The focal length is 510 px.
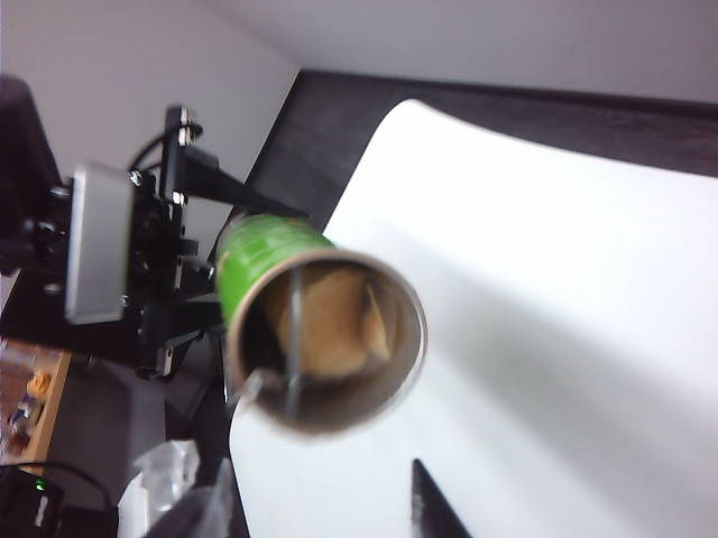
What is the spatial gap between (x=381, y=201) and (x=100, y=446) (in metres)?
2.273

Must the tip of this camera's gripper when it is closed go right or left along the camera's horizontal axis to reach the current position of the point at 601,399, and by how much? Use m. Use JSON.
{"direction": "right", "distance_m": 0.134}

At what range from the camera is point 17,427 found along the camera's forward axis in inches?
79.86

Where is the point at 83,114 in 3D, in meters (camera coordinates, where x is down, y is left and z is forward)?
(-0.839, 1.549, 2.819)

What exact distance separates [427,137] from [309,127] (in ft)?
8.690

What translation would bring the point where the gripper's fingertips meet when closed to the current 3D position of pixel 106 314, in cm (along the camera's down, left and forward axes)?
(-1.4, 11.9, 15.6)

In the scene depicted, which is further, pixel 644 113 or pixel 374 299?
pixel 644 113

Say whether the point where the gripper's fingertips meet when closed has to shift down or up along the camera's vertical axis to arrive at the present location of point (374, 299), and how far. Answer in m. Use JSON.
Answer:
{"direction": "up", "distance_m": 0.025}

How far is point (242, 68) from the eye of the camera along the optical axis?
10.391 feet

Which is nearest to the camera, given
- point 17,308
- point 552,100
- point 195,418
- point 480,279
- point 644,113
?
point 480,279

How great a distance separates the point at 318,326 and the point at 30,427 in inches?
92.42

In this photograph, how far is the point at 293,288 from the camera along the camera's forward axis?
0.600 ft

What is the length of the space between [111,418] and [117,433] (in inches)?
3.19

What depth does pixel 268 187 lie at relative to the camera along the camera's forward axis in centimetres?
325.4

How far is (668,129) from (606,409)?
1.058 metres

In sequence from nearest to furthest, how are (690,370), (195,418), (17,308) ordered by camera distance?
(690,370) → (17,308) → (195,418)

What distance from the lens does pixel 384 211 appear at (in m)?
0.536

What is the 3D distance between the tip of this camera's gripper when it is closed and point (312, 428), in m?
0.084

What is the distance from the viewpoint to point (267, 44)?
3.147 metres

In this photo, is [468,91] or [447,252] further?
[468,91]

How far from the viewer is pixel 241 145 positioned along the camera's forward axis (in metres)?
3.331

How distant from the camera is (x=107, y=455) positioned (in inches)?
89.17

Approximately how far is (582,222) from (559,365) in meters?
0.092

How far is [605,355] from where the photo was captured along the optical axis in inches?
10.99

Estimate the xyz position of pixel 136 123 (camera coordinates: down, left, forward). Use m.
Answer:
(-0.832, 1.326, 2.968)

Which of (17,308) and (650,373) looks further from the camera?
(17,308)

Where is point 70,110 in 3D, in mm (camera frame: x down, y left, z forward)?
(-851, 1600, 2776)
